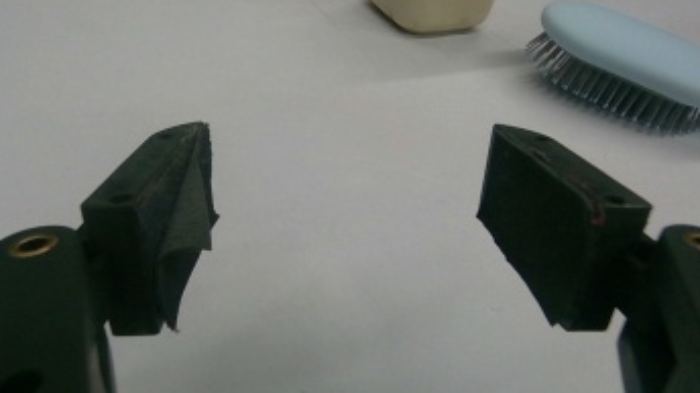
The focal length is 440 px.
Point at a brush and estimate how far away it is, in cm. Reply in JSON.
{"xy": [631, 70], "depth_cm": 24.7}
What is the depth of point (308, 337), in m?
0.146
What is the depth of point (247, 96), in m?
0.244
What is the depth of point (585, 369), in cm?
15.0
